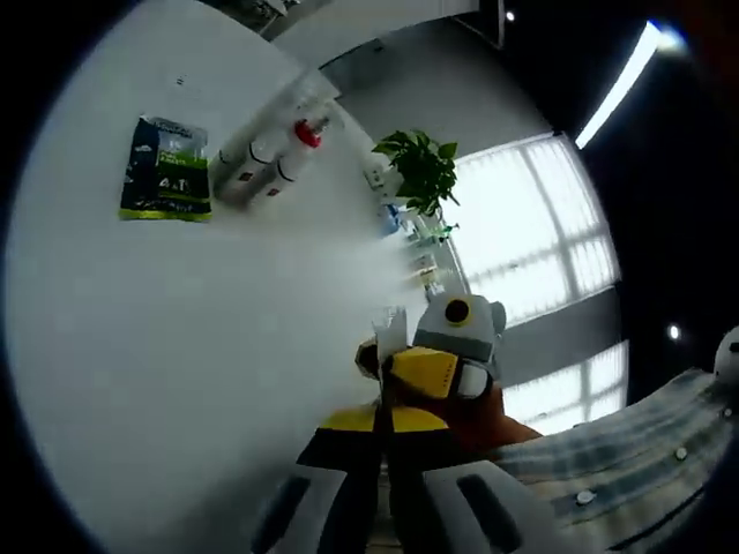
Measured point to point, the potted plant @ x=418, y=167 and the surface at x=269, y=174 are 0.72 m apart.
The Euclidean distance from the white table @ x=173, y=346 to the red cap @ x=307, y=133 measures 0.26 m.
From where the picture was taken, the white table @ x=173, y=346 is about 0.15 m away.
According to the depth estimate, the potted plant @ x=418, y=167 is 0.82 m from the camera.
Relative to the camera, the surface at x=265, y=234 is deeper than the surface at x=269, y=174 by 0.06 m.
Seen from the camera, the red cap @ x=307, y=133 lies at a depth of 0.23 m.
